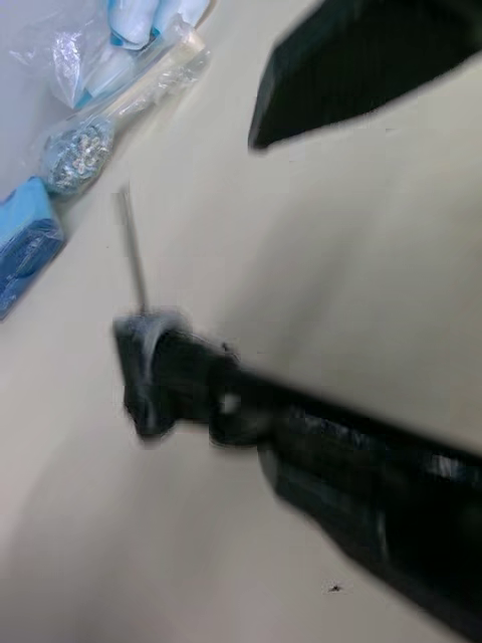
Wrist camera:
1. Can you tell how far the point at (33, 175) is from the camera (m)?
0.421
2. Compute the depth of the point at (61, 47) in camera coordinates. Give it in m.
0.526
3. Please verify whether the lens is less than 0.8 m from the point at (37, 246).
yes
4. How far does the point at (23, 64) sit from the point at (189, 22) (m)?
0.270
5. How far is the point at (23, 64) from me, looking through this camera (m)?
0.515
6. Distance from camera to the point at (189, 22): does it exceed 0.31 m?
yes
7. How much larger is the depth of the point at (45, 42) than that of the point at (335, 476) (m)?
0.455
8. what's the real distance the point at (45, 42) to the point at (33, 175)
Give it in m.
0.243
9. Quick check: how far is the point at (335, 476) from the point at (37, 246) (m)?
0.392
